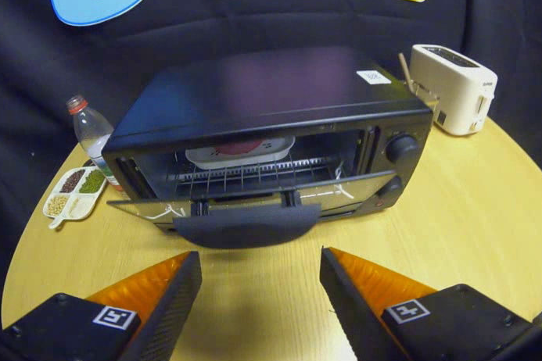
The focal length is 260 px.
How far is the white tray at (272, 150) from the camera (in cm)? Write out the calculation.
Physical size ~ 13.4 cm
Edges: (191, 160), (290, 148)
Apparent size = sqrt((290 - 191)**2 + (160 - 148)**2) = 100 px
Distance = focal length * physical size / apparent size = 260 * 13.4 / 100 = 34.8 cm
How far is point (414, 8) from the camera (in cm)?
58.9
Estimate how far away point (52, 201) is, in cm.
38.7
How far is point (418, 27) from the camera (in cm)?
63.6
